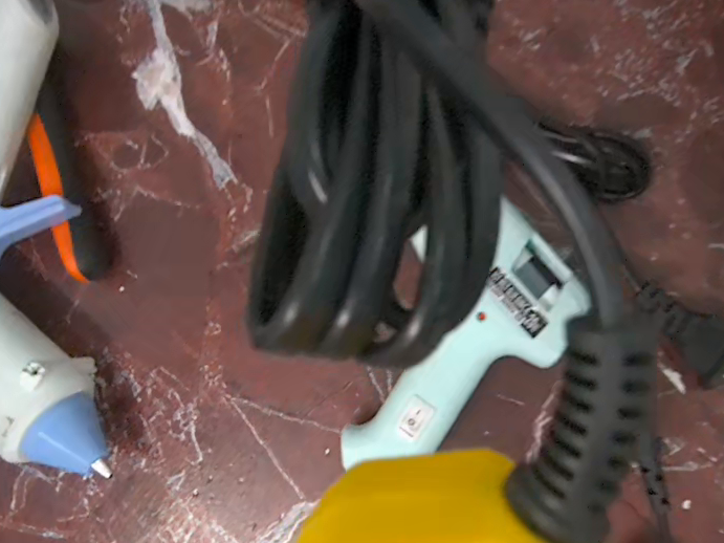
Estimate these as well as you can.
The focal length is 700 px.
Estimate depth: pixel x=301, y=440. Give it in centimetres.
I'd estimate 29.5 cm.

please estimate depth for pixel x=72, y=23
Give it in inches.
Roughly 13.4 in.

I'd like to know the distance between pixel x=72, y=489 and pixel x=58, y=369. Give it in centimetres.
Close to 5.6 cm.

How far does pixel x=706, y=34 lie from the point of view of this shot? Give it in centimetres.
About 28.9 cm from the camera.

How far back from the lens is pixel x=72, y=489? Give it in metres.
About 0.309 m from the camera.

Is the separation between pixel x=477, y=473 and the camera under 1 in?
no

